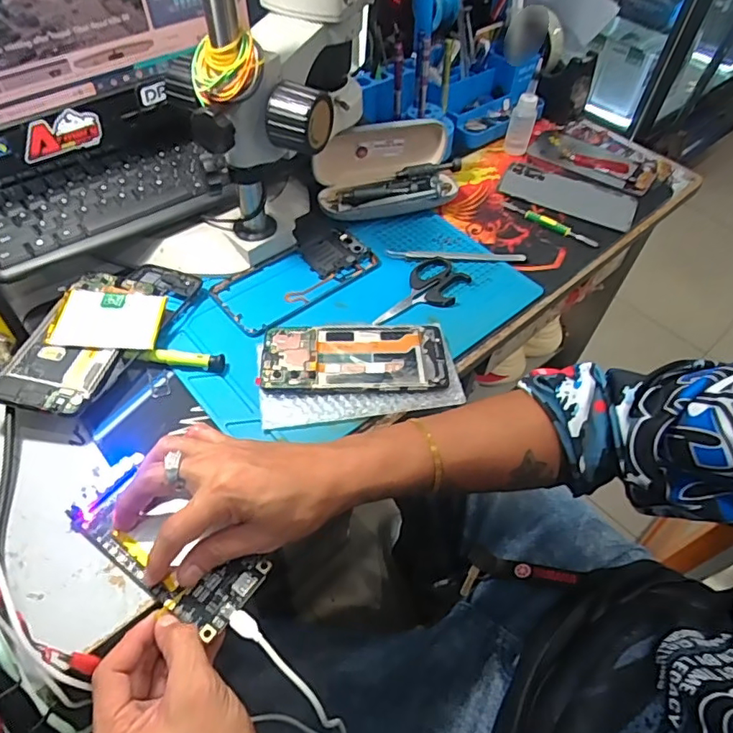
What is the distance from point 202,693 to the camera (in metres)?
0.312

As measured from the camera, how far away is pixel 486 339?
20.07 inches

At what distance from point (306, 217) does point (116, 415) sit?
0.936ft

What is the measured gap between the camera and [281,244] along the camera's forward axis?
55.7cm

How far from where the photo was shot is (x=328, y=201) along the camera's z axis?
1.969 feet

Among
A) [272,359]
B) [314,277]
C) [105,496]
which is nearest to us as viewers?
[105,496]

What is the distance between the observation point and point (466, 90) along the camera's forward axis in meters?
0.718

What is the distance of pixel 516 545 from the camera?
55.6cm

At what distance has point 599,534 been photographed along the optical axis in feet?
1.815

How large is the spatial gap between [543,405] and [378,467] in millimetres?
136

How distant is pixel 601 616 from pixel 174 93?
0.575 metres

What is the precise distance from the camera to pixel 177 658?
31.9 centimetres

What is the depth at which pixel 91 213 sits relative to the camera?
50.9cm

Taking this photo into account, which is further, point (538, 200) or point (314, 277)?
point (538, 200)

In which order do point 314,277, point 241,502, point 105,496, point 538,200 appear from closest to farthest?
point 241,502, point 105,496, point 314,277, point 538,200

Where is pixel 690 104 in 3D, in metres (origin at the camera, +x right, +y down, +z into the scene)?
(1.079, -0.871, 1.787)

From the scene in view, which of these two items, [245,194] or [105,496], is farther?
[245,194]

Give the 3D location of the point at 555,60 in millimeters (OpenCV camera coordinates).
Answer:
(269, -437, 766)

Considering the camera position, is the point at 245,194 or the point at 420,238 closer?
the point at 245,194

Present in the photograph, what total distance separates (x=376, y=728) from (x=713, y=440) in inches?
14.22

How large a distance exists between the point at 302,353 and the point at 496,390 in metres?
0.469

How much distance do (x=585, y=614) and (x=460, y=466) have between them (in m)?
0.189

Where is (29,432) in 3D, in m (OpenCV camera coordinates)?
(-0.269, 0.053, 0.430)
